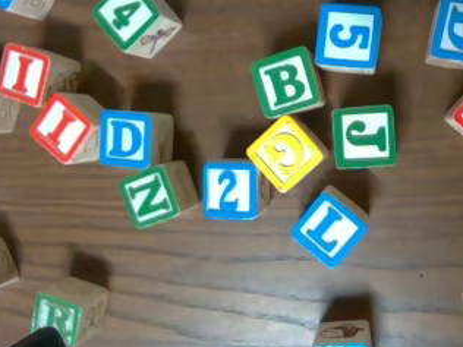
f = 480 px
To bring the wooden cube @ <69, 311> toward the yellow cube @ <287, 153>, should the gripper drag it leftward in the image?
no

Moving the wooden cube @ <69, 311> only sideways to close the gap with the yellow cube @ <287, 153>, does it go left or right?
right

